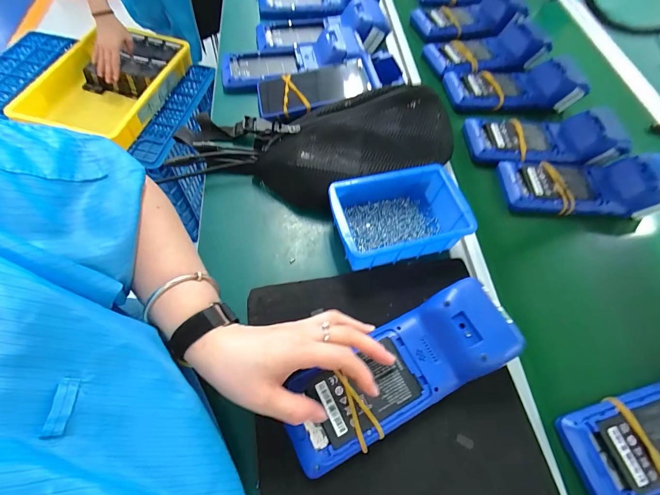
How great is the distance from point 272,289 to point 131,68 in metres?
0.90

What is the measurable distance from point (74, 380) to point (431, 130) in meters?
0.43

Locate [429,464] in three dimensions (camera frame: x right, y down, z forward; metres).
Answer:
(0.087, 0.190, 0.287)

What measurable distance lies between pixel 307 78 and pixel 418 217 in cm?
27.1

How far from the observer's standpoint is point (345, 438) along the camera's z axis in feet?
0.90

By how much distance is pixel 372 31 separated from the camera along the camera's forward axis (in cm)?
55.6

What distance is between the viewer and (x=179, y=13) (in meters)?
0.97

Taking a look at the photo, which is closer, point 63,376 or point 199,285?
point 63,376

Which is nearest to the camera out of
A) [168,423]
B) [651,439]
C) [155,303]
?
[168,423]

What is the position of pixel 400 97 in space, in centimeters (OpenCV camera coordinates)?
(9.1, -19.2, 42.1)

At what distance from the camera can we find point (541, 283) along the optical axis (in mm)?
971

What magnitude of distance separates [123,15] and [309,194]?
1.04m

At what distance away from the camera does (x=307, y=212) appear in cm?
41.5

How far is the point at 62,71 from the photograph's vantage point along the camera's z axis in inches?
36.50

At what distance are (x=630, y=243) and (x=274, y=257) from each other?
937mm

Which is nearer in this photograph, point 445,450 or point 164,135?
point 445,450

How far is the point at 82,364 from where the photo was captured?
0.19m

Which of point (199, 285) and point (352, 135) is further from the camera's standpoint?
point (352, 135)

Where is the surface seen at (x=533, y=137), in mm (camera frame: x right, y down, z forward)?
(306, -167, 494)

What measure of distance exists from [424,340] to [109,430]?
0.25 m

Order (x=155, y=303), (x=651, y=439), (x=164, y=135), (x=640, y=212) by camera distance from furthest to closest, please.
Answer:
(x=164, y=135), (x=640, y=212), (x=651, y=439), (x=155, y=303)

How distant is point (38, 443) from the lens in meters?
0.17

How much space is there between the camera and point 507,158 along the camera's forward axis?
471 mm
